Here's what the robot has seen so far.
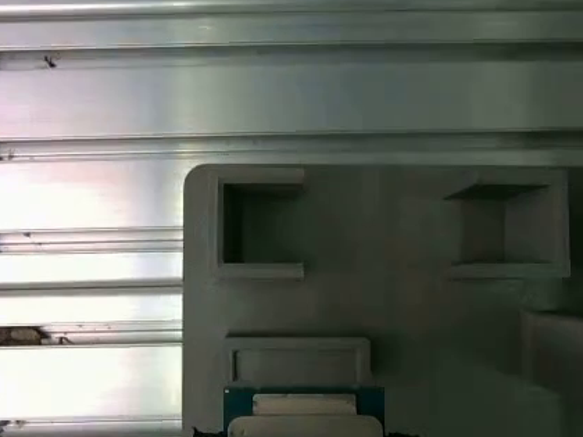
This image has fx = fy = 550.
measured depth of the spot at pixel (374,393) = 15.7 cm.
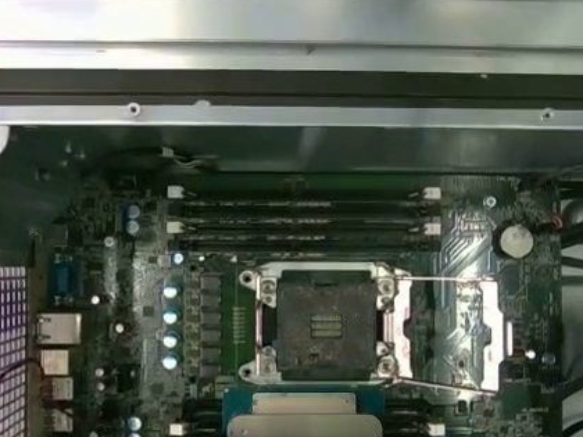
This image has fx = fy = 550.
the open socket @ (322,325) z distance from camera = 32.6 cm.
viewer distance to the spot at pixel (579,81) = 19.0 cm.
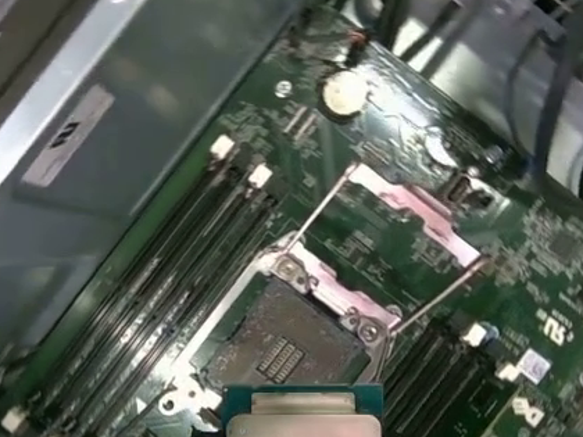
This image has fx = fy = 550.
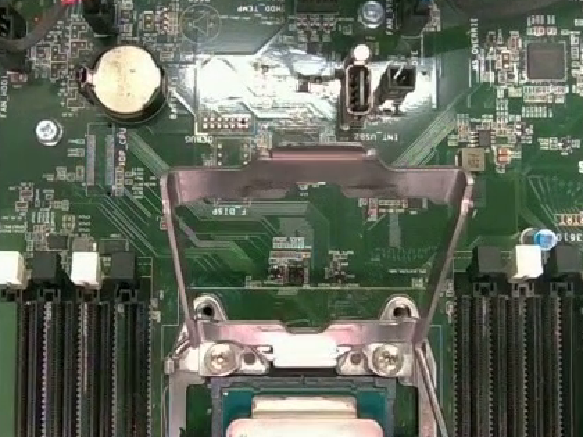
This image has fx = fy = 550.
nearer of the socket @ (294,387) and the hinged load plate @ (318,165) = The hinged load plate.
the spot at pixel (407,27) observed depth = 16.1 cm.
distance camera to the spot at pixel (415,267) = 16.0 cm.
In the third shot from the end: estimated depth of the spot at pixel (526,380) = 33.2 cm.
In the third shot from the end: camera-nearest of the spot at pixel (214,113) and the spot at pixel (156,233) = The spot at pixel (214,113).
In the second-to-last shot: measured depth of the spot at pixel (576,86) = 27.7 cm.
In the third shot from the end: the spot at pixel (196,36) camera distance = 36.2 cm.
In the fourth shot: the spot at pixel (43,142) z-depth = 15.9 cm.
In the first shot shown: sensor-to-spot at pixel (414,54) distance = 24.6 cm.
